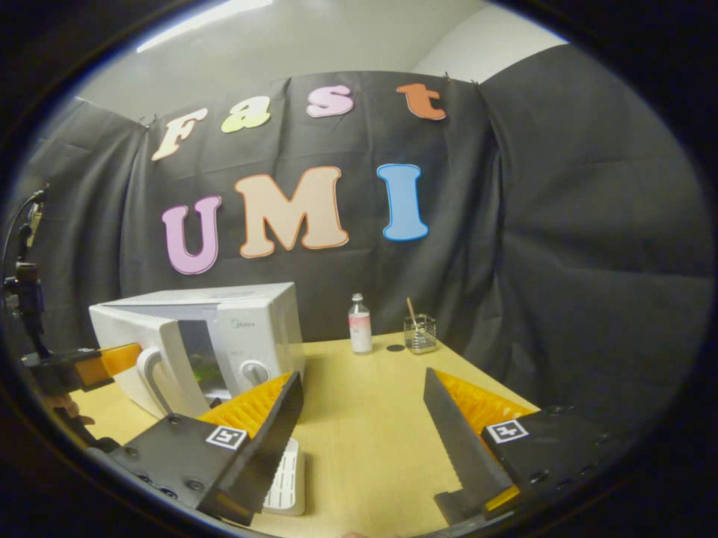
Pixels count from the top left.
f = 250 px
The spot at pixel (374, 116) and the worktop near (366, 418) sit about 102.7 centimetres from each other.
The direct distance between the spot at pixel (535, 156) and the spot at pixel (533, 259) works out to 40.8 centimetres.
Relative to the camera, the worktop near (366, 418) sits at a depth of 34.3 centimetres.
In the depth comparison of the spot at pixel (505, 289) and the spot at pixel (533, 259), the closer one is the spot at pixel (533, 259).
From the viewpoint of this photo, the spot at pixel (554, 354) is 54.4 centimetres away.
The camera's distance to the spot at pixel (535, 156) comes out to 56.6 centimetres.
